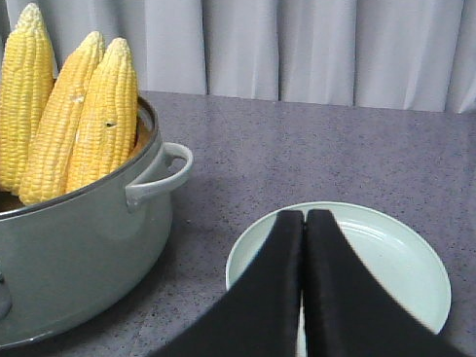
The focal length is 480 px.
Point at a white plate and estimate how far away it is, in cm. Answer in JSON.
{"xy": [393, 252], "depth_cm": 48.0}
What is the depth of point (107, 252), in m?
0.371
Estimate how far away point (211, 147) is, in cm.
67.5
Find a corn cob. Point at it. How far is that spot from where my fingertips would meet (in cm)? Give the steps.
Where the fingertips would meet: pixel (306, 245), depth ≈ 12.0 cm
Corn cob: pixel (25, 88), depth ≈ 45.2 cm
Forward = object depth − fingertip depth = 45.2 − 12.0 = 33.2 cm
Right of the fingertips ≈ -26.2 cm
Down from the fingertips ≈ -6.5 cm
Total distance = √(forward² + right² + down²) = √(33.2² + (-26.2)² + (-6.5)²) = 42.8 cm
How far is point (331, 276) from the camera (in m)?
0.085
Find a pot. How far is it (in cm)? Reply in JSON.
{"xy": [73, 252], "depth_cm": 34.8}
